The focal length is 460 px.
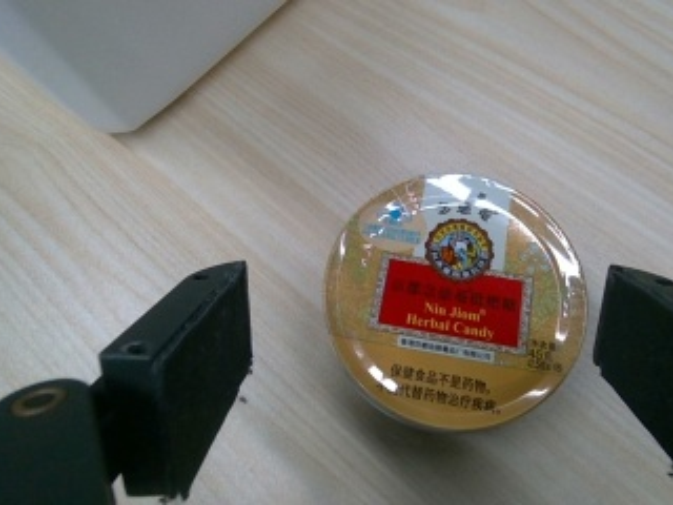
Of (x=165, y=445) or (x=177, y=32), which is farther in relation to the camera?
(x=177, y=32)

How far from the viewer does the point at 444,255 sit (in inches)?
4.78

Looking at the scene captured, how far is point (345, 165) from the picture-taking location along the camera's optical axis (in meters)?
0.16

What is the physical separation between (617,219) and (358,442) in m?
0.11

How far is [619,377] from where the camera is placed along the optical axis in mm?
87

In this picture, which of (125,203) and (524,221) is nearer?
(524,221)

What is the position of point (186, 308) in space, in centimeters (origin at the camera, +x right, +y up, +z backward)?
(-2.4, -0.9, -7.8)

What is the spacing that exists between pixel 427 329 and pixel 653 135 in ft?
0.38

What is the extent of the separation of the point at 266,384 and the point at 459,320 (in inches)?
2.47

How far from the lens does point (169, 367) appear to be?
0.07m

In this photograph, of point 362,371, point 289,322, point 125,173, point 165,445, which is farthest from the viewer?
point 125,173

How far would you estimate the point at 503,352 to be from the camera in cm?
11.2

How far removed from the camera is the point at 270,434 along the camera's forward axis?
0.447 feet

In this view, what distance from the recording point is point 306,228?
0.15 m

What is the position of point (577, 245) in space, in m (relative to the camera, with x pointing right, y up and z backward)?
(0.079, 0.002, -0.144)

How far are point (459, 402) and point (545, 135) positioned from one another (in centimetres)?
10.3

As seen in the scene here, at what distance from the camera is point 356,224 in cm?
12.7

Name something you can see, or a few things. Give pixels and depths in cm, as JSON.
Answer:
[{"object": "tin", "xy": [455, 297], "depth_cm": 11.7}]
